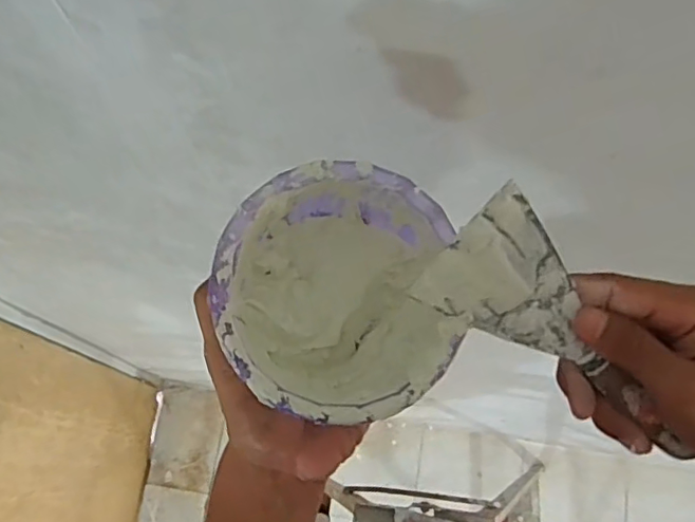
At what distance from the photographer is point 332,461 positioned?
1.106ft

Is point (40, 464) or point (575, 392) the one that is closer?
point (575, 392)

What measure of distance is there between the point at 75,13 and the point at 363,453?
7.542 ft

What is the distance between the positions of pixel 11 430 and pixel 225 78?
4.575ft

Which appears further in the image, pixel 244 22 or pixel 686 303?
pixel 244 22

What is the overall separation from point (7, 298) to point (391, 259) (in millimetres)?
1251

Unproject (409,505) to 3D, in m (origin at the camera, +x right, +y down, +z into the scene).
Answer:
(0.109, 0.434, 1.061)

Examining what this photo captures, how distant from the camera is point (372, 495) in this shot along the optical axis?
1135 millimetres

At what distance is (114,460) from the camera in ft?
6.755

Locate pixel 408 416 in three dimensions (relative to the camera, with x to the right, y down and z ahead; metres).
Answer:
(0.246, 0.639, 2.462)

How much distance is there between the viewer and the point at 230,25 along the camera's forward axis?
0.374 meters

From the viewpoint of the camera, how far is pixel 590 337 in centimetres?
30.2

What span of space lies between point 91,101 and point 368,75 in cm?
22.7

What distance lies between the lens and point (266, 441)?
1.050 ft

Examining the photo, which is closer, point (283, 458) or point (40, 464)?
point (283, 458)

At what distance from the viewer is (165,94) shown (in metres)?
0.454

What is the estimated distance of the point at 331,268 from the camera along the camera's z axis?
35.4cm

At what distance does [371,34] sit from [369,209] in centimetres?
10.4

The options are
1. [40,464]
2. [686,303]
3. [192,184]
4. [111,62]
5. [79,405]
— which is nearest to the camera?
[686,303]

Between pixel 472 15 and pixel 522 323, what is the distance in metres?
0.171

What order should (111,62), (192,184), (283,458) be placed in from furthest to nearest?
(192,184), (111,62), (283,458)

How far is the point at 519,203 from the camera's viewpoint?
0.954ft

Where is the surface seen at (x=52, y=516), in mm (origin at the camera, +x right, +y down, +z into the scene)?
(-858, 744, 1733)
